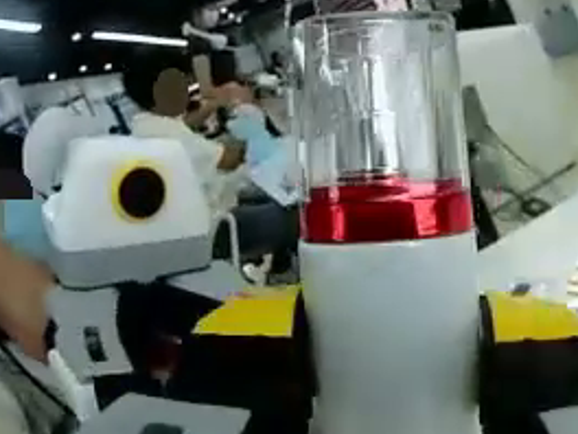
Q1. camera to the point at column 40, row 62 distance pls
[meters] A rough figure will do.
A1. roughly 4.59 meters

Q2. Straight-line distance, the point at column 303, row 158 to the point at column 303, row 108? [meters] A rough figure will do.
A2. roughly 0.01 meters

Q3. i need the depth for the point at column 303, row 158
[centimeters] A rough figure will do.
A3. roughly 10 centimeters

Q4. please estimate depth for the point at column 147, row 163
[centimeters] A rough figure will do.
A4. roughly 19 centimeters

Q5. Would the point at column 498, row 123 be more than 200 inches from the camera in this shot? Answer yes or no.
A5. no

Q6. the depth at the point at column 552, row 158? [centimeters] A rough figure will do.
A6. roughly 195 centimeters

